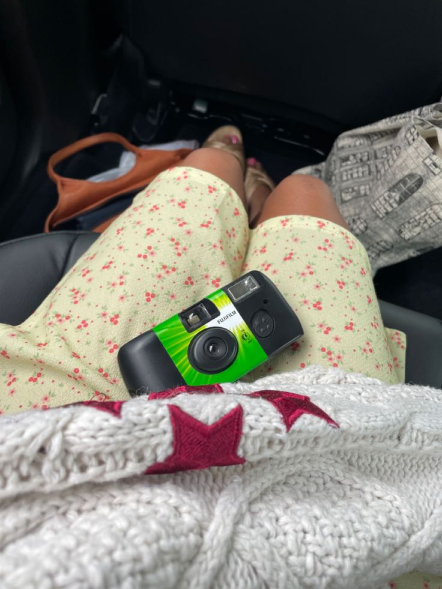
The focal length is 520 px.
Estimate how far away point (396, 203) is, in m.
0.417
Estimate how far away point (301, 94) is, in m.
0.467
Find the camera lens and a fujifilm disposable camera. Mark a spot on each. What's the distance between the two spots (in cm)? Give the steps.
Camera lens: pixel (212, 350), depth ≈ 31.6 cm
Fujifilm disposable camera: pixel (212, 339), depth ≈ 31.7 cm
Gap in the image plane ≈ 0.6 cm
Depth gap = 31.7 - 31.6 = 0.1 cm
Distance = sqrt(gap in the image plane^2 + depth gap^2) = sqrt(0.6^2 + 0.1^2) = 0.6 cm
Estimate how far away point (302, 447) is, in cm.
24.4
